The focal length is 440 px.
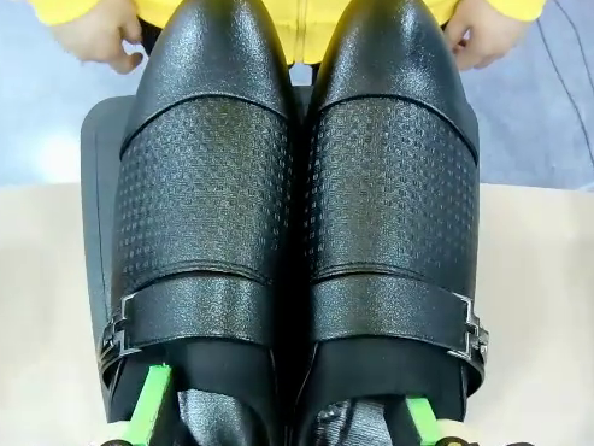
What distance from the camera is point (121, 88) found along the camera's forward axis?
1.182 meters

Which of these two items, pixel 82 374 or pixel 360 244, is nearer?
pixel 360 244

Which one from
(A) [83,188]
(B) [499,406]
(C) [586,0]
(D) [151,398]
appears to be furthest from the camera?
(C) [586,0]

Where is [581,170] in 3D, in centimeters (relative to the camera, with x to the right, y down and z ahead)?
(89.8, -18.1, 117.3)

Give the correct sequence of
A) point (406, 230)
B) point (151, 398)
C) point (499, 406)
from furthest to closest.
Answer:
point (499, 406), point (406, 230), point (151, 398)

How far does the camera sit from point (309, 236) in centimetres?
14.2

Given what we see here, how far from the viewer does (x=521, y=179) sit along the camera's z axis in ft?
3.822

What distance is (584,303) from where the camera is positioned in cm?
31.2

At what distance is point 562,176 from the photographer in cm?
116.8

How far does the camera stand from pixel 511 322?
31.0 cm

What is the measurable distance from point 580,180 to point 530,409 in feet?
3.766

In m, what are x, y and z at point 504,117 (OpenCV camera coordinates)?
(0.630, -0.328, 1.207)

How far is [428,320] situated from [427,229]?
0.028m

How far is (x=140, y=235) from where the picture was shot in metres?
0.142

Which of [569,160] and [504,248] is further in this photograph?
[569,160]

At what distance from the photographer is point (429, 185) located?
0.135 metres

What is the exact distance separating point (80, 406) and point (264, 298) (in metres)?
0.264

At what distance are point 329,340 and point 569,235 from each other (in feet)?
0.985

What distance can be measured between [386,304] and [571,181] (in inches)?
52.71

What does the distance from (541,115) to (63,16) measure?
4.364 feet

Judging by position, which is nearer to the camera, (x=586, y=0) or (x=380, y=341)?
(x=380, y=341)

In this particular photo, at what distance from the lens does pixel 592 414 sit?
29.5 cm

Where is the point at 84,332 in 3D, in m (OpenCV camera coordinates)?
(-0.167, 0.084, 0.309)
